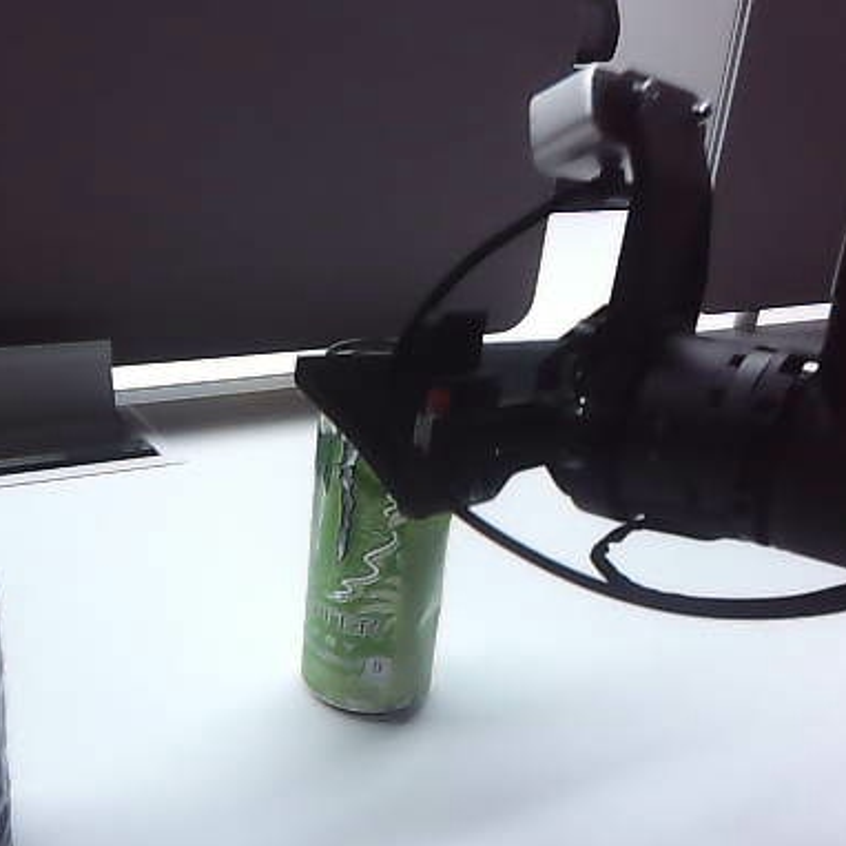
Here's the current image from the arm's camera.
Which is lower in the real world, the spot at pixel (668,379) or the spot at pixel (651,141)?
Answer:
The spot at pixel (668,379)
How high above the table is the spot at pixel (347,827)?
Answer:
0 mm
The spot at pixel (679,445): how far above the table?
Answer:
151 mm
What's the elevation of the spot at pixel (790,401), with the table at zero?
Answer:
168 mm
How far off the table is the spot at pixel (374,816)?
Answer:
0 mm
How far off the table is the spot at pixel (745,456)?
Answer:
152 mm
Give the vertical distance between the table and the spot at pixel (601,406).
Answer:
157 mm
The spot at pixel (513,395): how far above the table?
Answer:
155 mm
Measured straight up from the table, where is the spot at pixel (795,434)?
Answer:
161 mm
